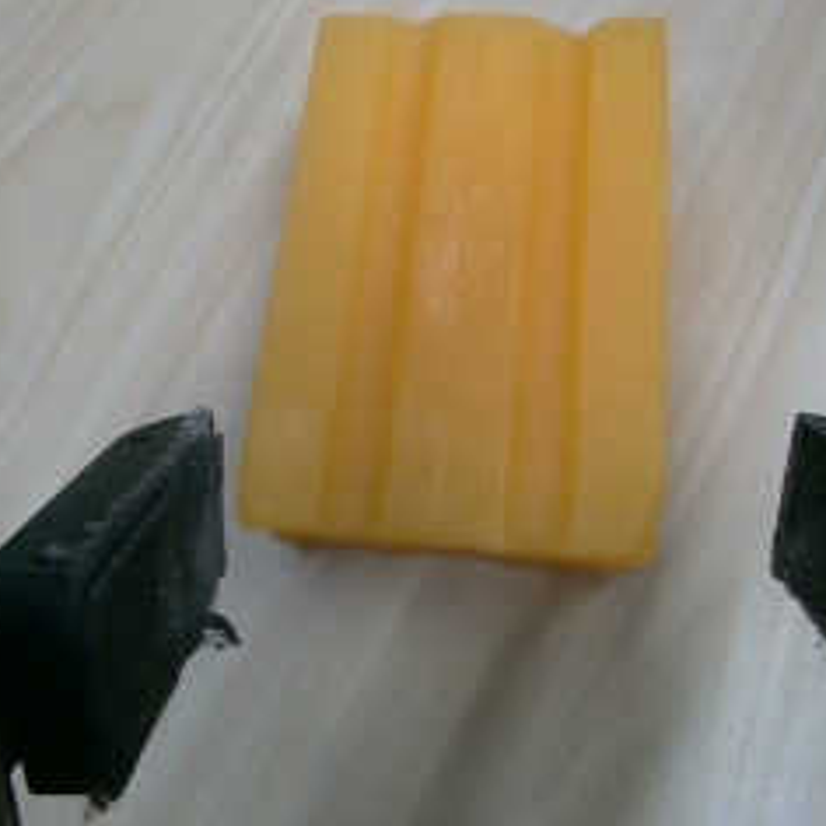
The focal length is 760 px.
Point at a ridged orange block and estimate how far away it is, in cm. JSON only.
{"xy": [456, 418], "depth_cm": 13.1}
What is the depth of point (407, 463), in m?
0.130
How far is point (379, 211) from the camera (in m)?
0.144
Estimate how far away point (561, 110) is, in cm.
14.7
